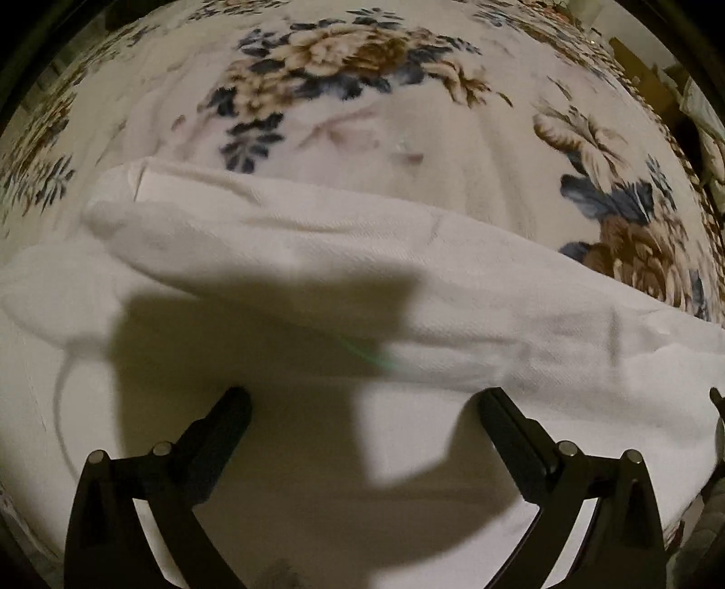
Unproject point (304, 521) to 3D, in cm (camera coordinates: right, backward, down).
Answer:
(-2.6, -9.6, 9.6)

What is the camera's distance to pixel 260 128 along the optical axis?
13.8 centimetres

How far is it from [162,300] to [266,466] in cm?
9.2

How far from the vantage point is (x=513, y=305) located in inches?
4.34

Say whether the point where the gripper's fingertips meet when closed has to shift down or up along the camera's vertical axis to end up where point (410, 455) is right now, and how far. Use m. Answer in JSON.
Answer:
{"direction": "down", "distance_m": 0.027}

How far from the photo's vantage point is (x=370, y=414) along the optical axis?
107 millimetres

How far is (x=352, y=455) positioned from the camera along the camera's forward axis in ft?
0.34

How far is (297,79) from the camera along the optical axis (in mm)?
150

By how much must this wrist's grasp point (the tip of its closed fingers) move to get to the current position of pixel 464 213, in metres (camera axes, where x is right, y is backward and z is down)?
(0.054, -0.003, -0.085)

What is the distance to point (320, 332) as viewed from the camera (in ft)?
0.36

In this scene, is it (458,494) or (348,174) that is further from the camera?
(348,174)

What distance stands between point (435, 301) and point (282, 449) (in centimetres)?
8.8

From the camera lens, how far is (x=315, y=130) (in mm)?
139

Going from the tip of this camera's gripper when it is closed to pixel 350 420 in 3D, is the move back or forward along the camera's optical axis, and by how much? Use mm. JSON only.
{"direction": "back", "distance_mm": 24}

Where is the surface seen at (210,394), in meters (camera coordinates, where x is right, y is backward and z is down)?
(-0.067, -0.105, 0.038)

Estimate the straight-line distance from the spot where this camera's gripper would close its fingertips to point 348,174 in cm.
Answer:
10.5

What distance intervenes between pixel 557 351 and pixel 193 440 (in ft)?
0.51

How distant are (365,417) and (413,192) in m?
0.11

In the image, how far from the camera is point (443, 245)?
116 mm

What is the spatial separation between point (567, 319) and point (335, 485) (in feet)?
0.44

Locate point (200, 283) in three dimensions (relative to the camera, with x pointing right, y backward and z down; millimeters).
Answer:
(-72, -108, -11)

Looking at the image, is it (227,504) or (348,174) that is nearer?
(227,504)

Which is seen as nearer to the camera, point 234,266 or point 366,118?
point 234,266

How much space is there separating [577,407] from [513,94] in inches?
9.85

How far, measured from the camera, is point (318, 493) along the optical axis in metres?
0.10
